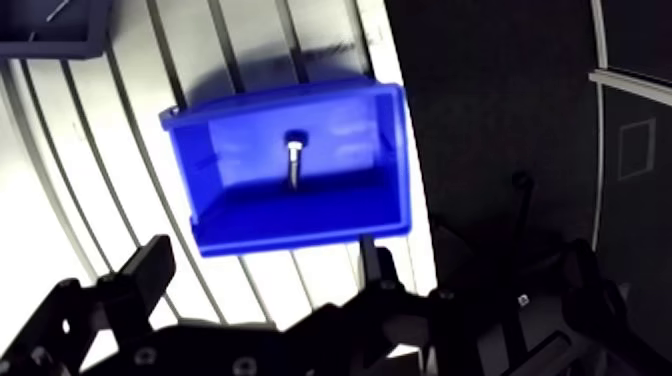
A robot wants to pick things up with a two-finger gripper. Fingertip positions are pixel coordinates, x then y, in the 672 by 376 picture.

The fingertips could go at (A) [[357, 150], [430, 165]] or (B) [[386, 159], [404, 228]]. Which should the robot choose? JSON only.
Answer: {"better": "A", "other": "finger_hits_object"}

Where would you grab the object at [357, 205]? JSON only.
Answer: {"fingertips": [[267, 145], [329, 137]]}

